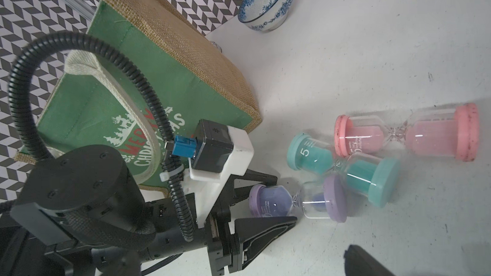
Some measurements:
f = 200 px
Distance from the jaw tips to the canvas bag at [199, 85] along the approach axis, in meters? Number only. 0.215
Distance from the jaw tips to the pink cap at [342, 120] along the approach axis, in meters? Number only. 0.143
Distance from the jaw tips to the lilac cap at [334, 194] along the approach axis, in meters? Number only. 0.094
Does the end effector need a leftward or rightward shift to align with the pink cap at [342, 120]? right
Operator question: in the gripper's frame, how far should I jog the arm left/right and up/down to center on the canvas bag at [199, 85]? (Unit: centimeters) 4.2 left, then 3.4 up
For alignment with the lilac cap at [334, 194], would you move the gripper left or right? right
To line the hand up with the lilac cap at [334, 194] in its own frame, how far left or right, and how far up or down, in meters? 0.100 right, then 0.039 down
